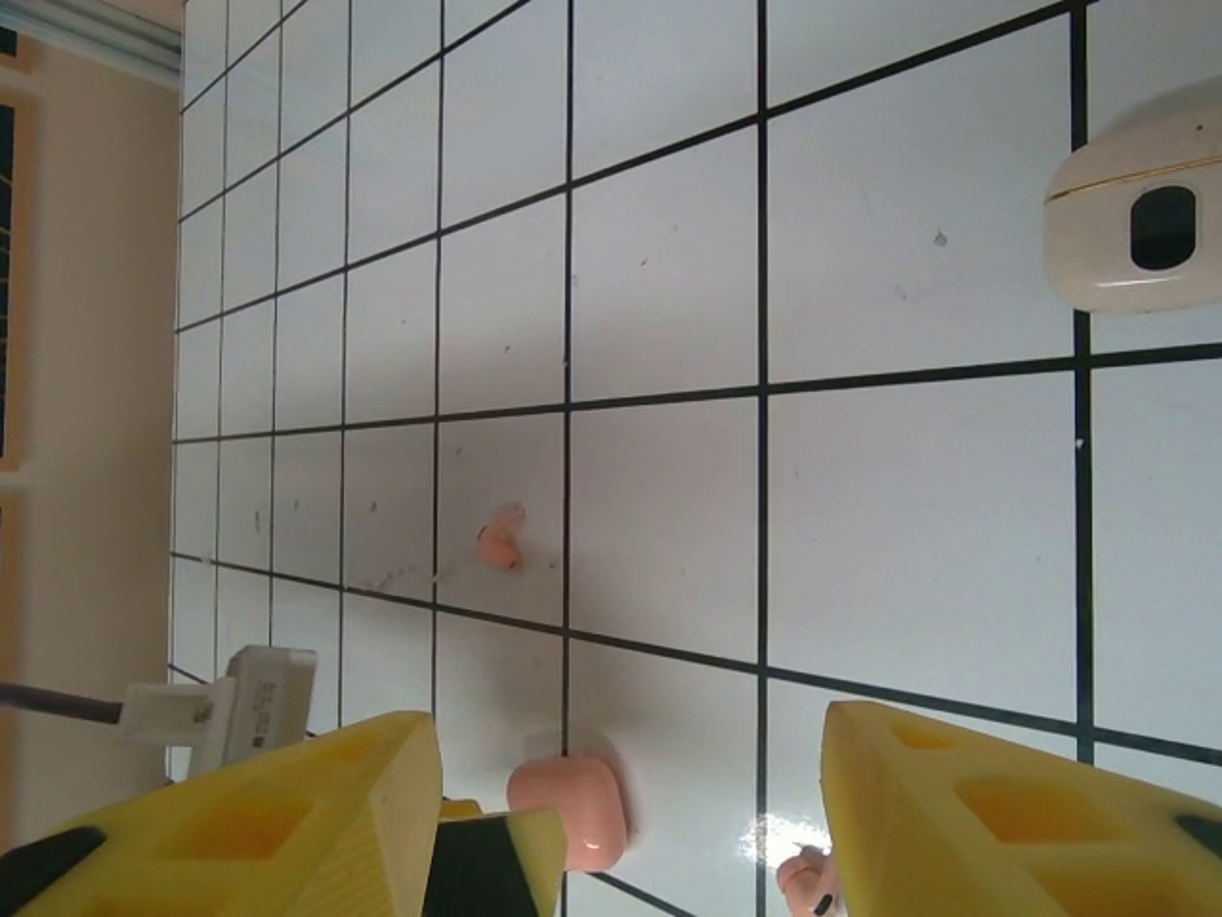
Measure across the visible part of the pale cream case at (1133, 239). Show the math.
Actual size ~ 4.6 cm
Endpoints: (1133, 123), (1133, 312)
Size in the image = 312 - 123 = 189 px
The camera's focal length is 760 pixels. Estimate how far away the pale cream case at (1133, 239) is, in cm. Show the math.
Distance = focal length * actual size / size in the image = 760 * 4.6 / 189 = 18.5 cm
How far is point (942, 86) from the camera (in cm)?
23.1
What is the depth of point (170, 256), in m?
0.695
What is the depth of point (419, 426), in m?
0.415
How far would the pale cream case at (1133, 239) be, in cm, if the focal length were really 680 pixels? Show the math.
Distance = focal length * actual size / size in the image = 680 * 4.6 / 189 = 16.6 cm
